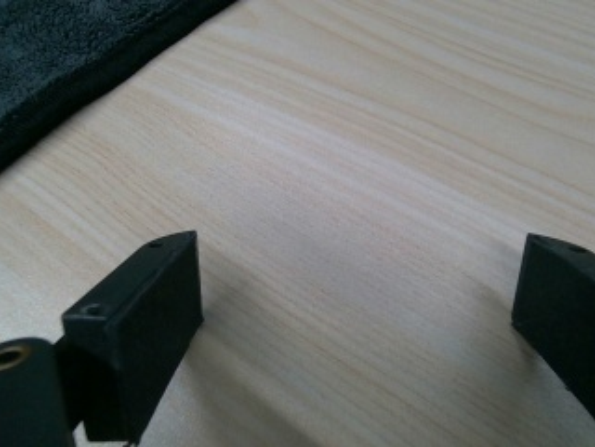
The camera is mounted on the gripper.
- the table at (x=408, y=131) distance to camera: 131 millimeters
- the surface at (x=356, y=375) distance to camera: 95 millimeters
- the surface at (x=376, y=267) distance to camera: 108 millimeters
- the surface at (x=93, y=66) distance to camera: 144 millimeters
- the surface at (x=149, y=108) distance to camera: 139 millimeters
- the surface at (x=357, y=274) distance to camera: 107 millimeters
